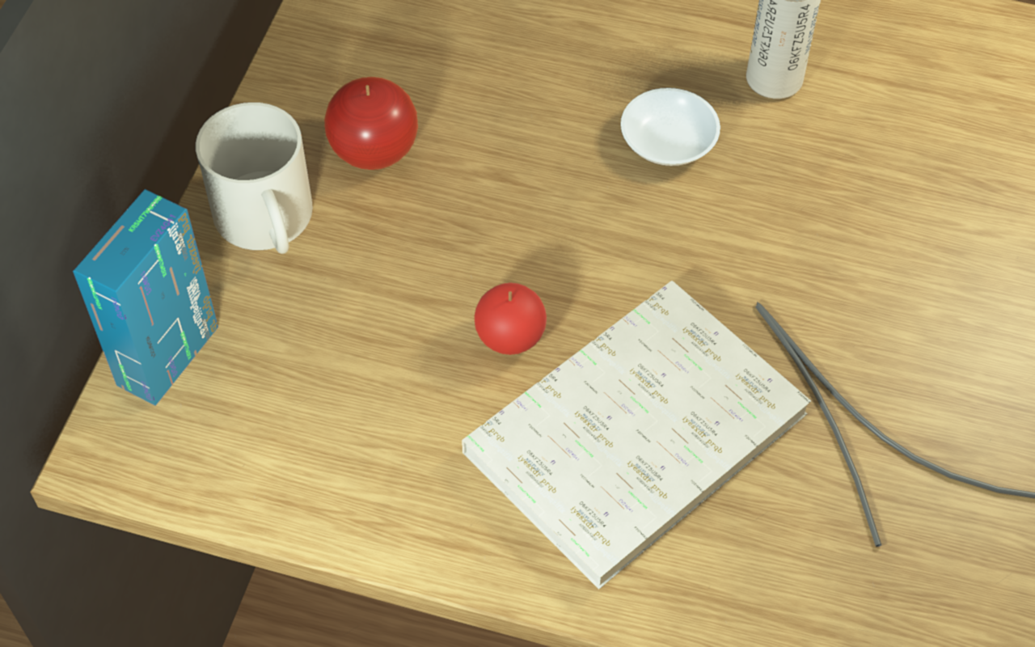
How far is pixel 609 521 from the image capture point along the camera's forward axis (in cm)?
126.7

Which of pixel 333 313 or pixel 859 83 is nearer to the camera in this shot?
pixel 333 313

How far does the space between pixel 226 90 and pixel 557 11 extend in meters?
0.357

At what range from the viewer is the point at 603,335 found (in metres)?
1.363

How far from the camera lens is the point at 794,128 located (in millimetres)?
1515

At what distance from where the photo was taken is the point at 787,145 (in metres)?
1.503

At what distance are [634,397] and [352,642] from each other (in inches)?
37.60

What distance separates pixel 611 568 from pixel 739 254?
33.2 cm

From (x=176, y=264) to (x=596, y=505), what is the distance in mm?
374

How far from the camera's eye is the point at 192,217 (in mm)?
1456

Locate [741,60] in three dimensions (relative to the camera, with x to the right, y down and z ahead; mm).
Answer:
(212, -249, 1562)

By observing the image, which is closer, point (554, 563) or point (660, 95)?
point (554, 563)

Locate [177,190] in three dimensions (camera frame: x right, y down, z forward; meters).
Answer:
(-0.335, -0.131, 1.630)

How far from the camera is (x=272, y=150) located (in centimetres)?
145.6

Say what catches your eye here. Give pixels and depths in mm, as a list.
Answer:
- mug [251, 156]: 1462 mm

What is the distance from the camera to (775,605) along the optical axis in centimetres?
125.1

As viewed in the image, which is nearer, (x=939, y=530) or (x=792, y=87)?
(x=939, y=530)

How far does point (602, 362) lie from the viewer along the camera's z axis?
134.8cm
